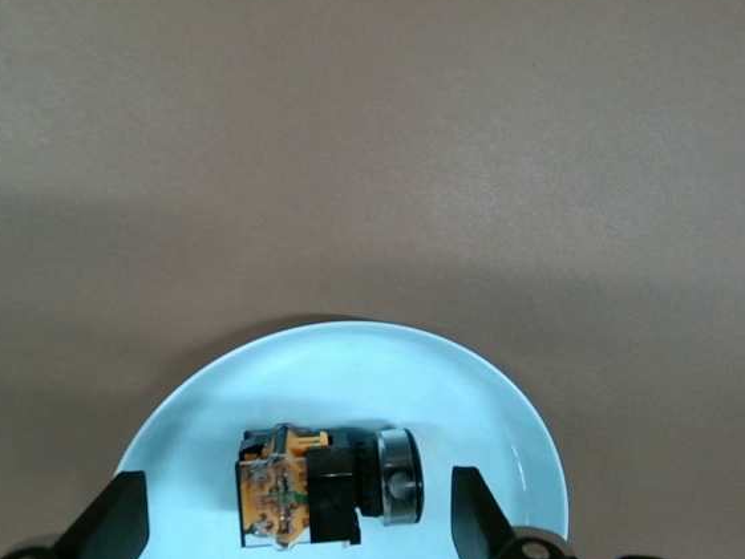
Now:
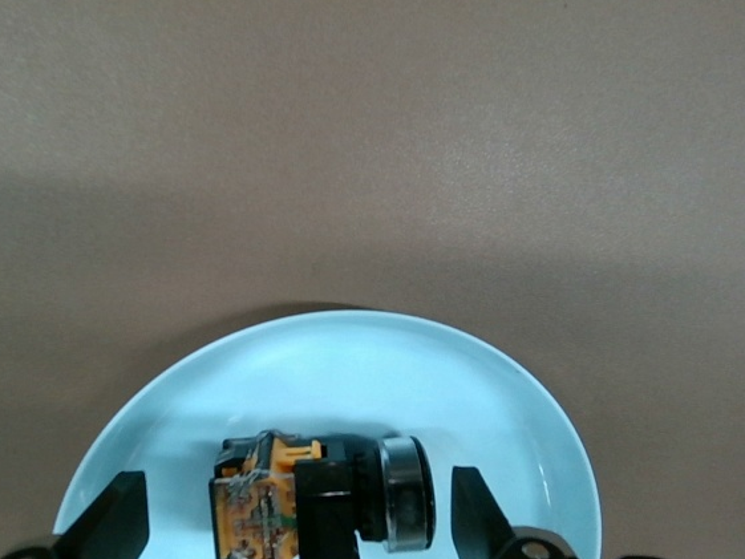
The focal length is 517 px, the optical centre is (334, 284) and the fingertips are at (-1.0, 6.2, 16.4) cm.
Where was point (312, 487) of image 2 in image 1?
[321, 469]
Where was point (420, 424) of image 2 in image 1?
[412, 418]
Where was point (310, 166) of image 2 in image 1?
[318, 199]
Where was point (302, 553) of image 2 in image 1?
[312, 524]
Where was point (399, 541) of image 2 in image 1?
[393, 515]
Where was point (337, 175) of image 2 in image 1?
[341, 207]
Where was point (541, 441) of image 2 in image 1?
[517, 436]
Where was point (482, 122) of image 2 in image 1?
[464, 162]
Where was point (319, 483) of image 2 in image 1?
[326, 466]
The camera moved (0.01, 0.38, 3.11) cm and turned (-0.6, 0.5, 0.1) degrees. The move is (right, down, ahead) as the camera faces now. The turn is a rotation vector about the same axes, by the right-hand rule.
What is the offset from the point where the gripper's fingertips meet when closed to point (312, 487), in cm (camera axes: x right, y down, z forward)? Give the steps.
Match in image 1: (321, 469)
Lens distortion: small
With the camera's turn undone = (321, 469) rotated by (0.6, -0.5, -0.1) degrees = (317, 463)
Shift in y = 463 - 487 = -24 px
Pixels from centre = 463 - 284 = 179 px
Depth = (focal length * move down - pixels from centre * move ahead) / shift = (517 * 0.38 - 179 * 3.11) / (-24) = (196.46 - 556.69) / (-24) = -360.23 / (-24) = 15.0 cm
Right of the camera = (x - centre x) * depth / focal length = (312 - 334) * 15.0 / 517 = -0.6 cm
Down from the camera = (y - centre y) * depth / focal length = (487 - 284) * 15.0 / 517 = 5.9 cm
Offset = (right, down, depth) - fingertips = (-0.6, 5.9, 15.0) - (-1.0, 6.2, 16.4) = (0.4, -0.3, -1.4) cm
Between the fingers? yes
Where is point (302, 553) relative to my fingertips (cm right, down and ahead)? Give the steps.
Match in image 1: (312, 524)
Lens distortion: small
With the camera's turn undone = (312, 524) rotated by (0.6, -0.5, -0.1) degrees = (308, 518)
Shift in y = 518 - 553 = -35 px
Pixels from centre = 518 - 284 = 234 px
Depth = (focal length * move down - pixels from centre * move ahead) / shift = (517 * 0.38 - 234 * 3.11) / (-35) = (196.46 - 727.74) / (-35) = -531.28 / (-35) = 15.2 cm
Right of the camera = (x - centre x) * depth / focal length = (302 - 334) * 15.2 / 517 = -0.9 cm
Down from the camera = (y - centre y) * depth / focal length = (553 - 284) * 15.2 / 517 = 7.9 cm
Offset = (right, down, depth) - fingertips = (-0.9, 7.9, 15.2) - (-1.0, 6.2, 16.4) = (0.1, 1.7, -1.2) cm
Between the fingers? maybe
